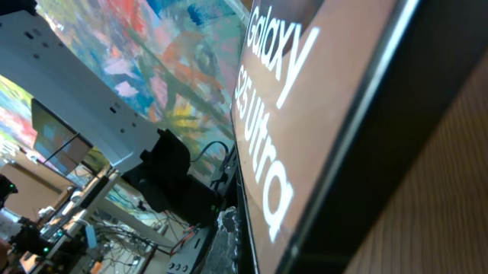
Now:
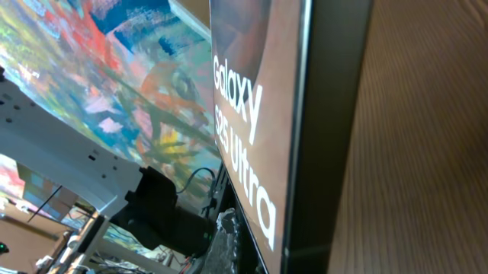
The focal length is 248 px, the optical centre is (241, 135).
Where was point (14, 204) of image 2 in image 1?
[25, 153]
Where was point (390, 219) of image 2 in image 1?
[418, 218]
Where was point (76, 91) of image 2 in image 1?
[98, 50]
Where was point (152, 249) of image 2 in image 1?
[157, 212]
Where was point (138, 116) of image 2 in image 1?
[155, 83]
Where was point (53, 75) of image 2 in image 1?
[77, 30]
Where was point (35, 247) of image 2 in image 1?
[39, 196]
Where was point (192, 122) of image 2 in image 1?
[208, 98]
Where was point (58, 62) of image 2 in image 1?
[84, 17]
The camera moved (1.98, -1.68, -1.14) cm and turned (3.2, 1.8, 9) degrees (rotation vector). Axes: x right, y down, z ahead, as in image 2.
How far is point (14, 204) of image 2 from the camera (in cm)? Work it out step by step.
In image 1: (25, 153)
Lens distortion: small
Corrected for the turn = (25, 153) rotated by (-3.2, -1.8, -9) degrees = (16, 203)
Parallax in x = 16 - 14 = 2 px, too small to triangulate
Depth: about 291.3 cm
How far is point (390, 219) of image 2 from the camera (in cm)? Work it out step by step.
In image 1: (418, 218)
Lens distortion: small
Corrected for the turn = (418, 218) rotated by (-3.2, -1.8, -9) degrees = (421, 203)
Parallax in x = 421 - 390 = 31 px
Pixels from centre = 421 - 241 = 180 px
Depth = (focal length * move right - pixels from centre * move ahead) / parallax = (248 * 1.98 - 180 * (-1.14)) / 31 = (491.04 - (-205.2)) / 31 = 696.24 / 31 = 22.5 cm
